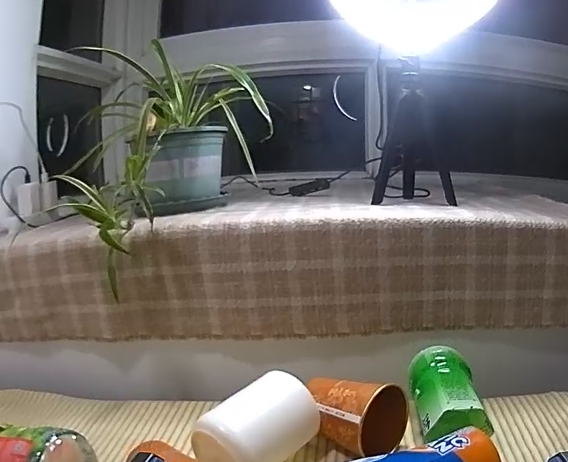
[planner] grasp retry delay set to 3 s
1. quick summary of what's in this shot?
Several containers lie on a striped yellow cloth in front of a window ledge that holds a potted plant and a bright lamp on a tripod.
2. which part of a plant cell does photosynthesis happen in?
The chloroplast.
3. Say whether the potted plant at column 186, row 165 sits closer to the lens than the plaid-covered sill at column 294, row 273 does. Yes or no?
No
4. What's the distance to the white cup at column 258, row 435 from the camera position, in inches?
About 12.4 in
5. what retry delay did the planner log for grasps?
The grasp retry delay was set to 3 s.
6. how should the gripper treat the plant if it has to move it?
Hold the pot, not the leaves, and keep it upright.
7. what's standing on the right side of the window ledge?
A lit lamp on a black tripod.
